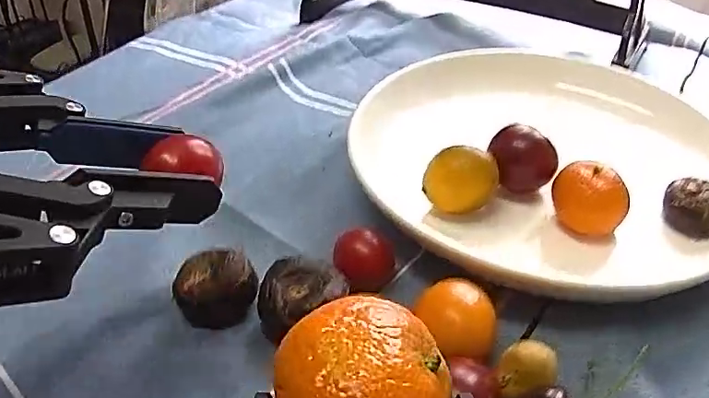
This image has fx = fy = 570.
Sliding the small dark brown round fruit near 216,285 straight sideways in the image until it meets the orange near 360,368, which direction would it travel: right or left? Answer: right
Turning the picture a quarter turn counterclockwise, is the small dark brown round fruit near 216,285 then above or below the orange near 360,368? Answer: below
If the camera's far clipping plane were pulled steadily inward, which of the orange near 360,368 or the small yellow-orange round fruit near 456,310 would get clipped first? Answer: the small yellow-orange round fruit
